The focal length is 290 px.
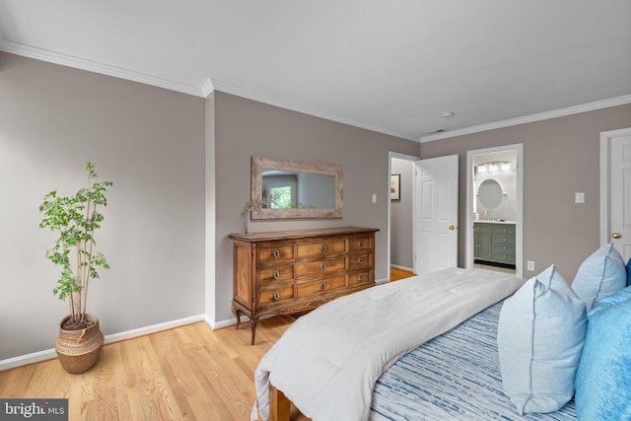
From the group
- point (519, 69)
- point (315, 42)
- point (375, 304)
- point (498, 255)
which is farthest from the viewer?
point (498, 255)

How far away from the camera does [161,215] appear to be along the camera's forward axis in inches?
112

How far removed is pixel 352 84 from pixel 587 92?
255 cm

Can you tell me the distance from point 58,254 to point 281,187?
2.01 meters

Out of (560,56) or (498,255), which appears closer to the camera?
(560,56)

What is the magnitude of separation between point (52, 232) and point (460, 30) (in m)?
3.47

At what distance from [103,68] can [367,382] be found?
10.2ft

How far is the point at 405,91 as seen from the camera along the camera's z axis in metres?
3.14

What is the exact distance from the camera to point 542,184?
12.7 feet

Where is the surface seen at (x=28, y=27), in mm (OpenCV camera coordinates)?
(-1973, -1259, 2016)

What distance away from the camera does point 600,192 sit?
11.2 feet

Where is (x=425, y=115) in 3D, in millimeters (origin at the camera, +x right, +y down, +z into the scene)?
(1482, -1276, 3957)

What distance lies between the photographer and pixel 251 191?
315cm

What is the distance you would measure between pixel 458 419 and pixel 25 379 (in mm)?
2825

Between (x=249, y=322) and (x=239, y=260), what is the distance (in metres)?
0.71

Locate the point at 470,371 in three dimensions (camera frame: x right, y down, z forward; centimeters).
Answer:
(57, 59, 108)

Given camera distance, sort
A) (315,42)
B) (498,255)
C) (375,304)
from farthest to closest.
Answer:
1. (498,255)
2. (315,42)
3. (375,304)

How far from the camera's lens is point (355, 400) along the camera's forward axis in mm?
1015

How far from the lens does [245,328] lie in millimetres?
2939

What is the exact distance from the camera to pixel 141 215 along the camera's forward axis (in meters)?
2.73

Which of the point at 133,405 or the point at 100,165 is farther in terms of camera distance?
the point at 100,165

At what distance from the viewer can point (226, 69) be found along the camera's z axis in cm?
263

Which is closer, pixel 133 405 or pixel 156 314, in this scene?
pixel 133 405
